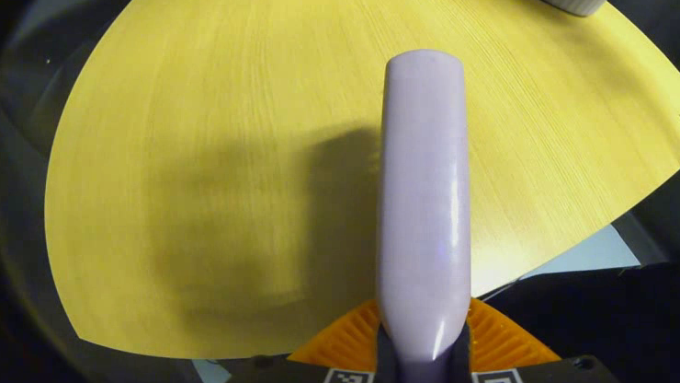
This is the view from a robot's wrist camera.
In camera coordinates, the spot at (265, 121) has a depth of 236 millimetres.
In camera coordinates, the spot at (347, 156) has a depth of 221 millimetres.
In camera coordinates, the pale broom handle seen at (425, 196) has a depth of 112 millimetres.
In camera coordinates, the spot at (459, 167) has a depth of 114 millimetres.
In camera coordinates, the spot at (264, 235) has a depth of 204 millimetres.
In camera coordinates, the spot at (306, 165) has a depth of 221 millimetres.
